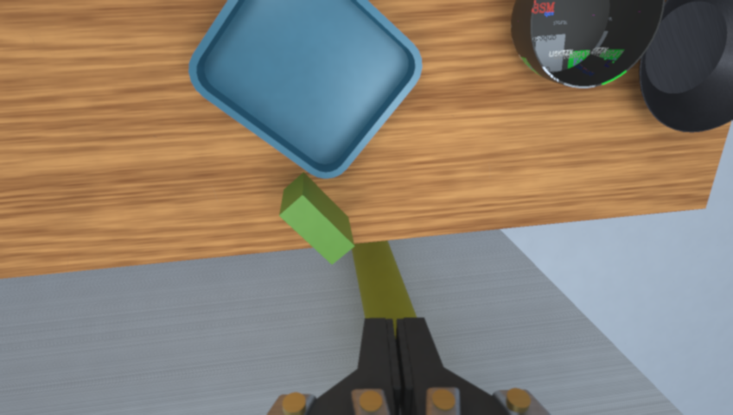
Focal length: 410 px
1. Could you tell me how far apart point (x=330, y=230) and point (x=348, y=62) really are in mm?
165 mm
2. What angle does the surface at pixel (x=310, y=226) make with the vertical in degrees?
90°
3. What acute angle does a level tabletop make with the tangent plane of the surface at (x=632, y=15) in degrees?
81°
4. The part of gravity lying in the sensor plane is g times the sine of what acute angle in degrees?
24°
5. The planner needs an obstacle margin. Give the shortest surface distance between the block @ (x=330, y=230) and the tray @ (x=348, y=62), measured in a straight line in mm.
11 mm
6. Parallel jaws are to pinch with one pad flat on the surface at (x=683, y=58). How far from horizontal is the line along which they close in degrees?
90°
